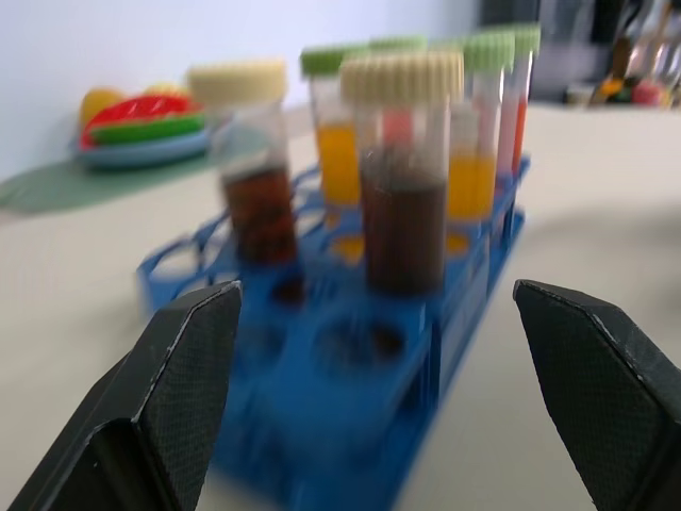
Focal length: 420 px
What is the depth value of the spot at column 371, row 44? -> ~0.238 m
Please determine how far apart the spot at column 378, row 382 and the spot at column 268, row 214 are. -> ~0.078 m
Along the viewing direction, how far away is the spot at column 378, row 382? -> ~0.110 m
In the actual world, the spot at column 309, row 248 is how far from the spot at column 371, row 44? -> ~0.134 m
